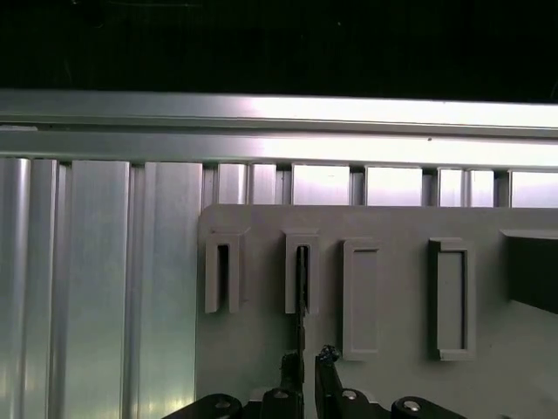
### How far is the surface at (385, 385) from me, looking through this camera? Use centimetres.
17.9 centimetres or so.

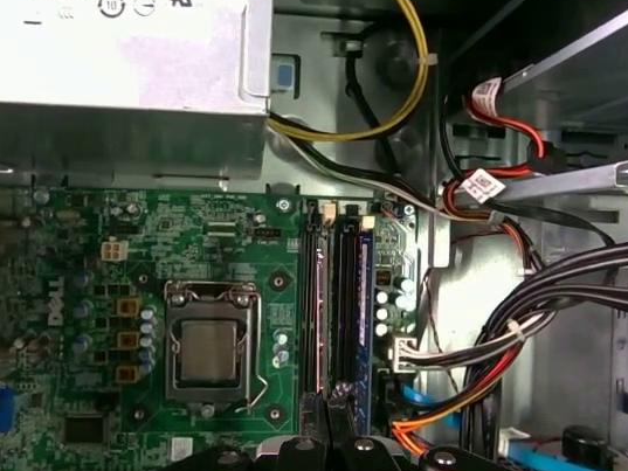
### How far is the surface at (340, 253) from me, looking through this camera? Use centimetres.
26.0 centimetres or so.

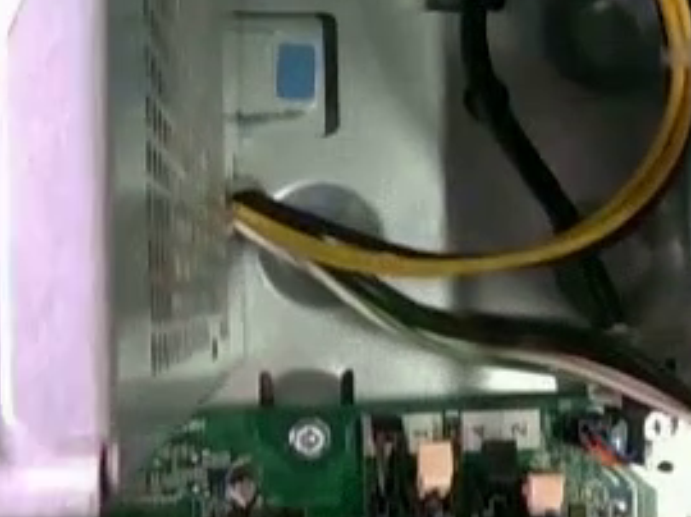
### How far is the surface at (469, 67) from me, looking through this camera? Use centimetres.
22.1 centimetres or so.

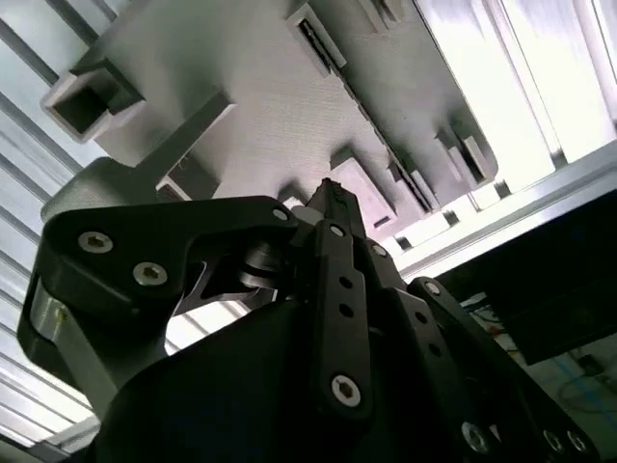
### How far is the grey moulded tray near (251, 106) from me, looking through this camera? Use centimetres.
23.6 centimetres or so.

